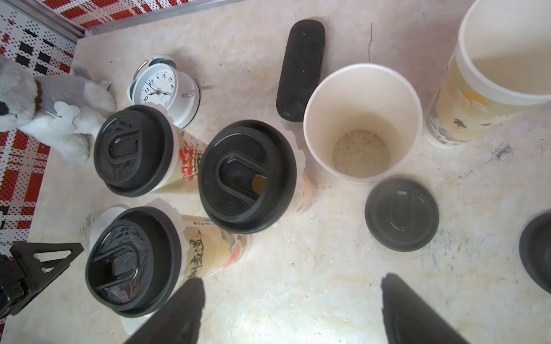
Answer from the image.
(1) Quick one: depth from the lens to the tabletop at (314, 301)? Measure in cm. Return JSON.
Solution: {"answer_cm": 32.0}
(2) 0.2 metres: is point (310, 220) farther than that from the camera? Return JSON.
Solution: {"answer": true}
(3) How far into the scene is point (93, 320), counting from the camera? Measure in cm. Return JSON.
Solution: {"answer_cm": 45.1}
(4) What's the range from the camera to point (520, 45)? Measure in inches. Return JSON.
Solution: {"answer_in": 6.8}
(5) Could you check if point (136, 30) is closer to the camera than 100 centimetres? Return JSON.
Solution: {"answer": true}
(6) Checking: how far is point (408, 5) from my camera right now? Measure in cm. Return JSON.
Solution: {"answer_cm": 34.5}
